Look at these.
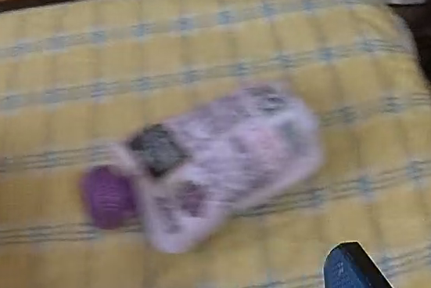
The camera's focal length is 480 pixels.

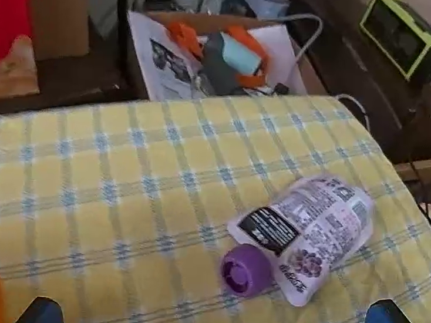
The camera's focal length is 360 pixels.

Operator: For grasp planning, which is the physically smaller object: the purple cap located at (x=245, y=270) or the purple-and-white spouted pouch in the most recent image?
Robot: the purple cap
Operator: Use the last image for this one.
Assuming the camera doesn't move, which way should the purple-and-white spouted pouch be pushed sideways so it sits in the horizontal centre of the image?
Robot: left
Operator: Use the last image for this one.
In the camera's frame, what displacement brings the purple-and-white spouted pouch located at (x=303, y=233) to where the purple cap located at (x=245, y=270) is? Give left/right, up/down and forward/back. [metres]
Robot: 0.042 meters to the left, 0.017 meters down, 0.031 meters back
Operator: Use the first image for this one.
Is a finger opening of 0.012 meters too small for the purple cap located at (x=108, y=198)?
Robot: yes
